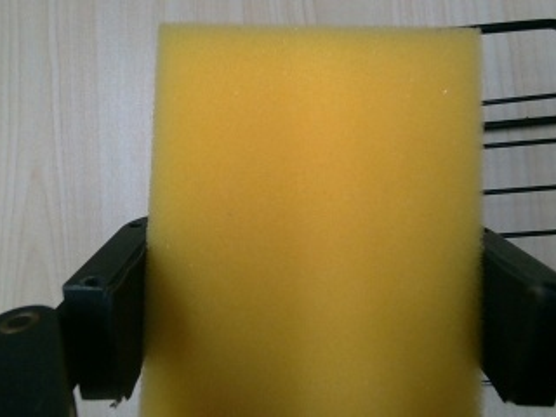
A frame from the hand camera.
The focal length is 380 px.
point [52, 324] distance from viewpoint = 5.9 cm.
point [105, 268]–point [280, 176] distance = 3.5 cm.
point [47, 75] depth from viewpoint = 20.3 cm.
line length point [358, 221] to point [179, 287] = 3.6 cm.
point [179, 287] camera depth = 7.0 cm.
